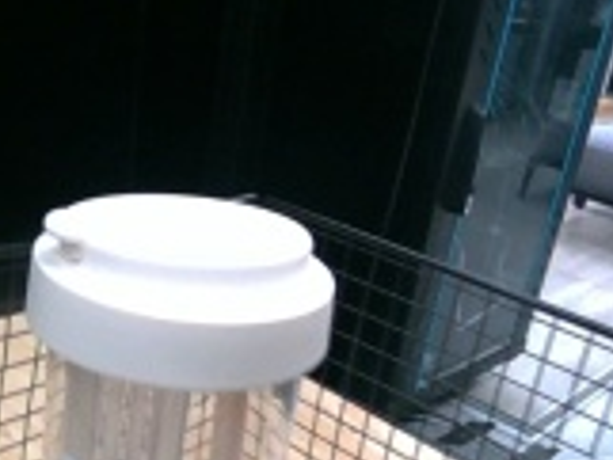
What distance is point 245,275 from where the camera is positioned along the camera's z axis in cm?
21.0

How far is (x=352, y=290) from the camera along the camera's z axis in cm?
143.4

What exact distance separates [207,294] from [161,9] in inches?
49.67

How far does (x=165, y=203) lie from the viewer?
0.247m

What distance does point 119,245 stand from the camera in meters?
0.209

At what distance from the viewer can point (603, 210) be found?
391.4cm

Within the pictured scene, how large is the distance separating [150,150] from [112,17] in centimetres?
24.4

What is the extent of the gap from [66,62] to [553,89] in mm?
998

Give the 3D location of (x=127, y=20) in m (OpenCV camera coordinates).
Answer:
(-0.290, -0.334, 1.343)

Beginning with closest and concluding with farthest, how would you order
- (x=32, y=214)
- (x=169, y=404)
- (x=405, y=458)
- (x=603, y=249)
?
1. (x=169, y=404)
2. (x=405, y=458)
3. (x=32, y=214)
4. (x=603, y=249)

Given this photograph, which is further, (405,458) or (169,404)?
(405,458)

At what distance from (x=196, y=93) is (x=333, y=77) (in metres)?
0.248

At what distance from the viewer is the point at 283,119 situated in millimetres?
1527

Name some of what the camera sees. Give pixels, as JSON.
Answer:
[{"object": "clear tumbler", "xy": [180, 458]}]

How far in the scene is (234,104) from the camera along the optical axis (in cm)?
151.3

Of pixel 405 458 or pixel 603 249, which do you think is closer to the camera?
pixel 405 458

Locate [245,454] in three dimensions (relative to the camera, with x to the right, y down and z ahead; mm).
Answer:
(-17, 61, 218)

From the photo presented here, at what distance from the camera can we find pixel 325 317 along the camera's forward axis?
225 mm
